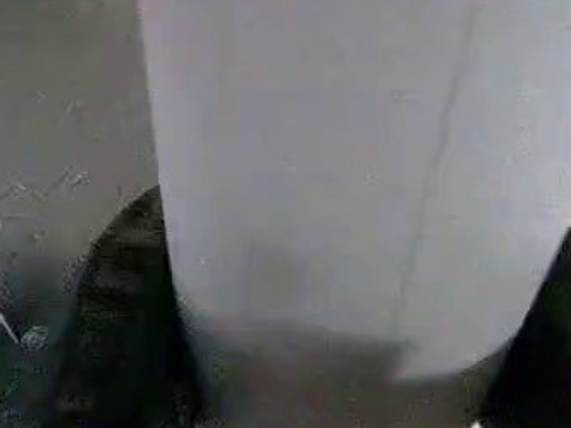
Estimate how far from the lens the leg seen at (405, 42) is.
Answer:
It's 0.049 metres away.
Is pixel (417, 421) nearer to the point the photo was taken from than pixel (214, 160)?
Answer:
no
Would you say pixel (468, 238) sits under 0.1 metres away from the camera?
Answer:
yes
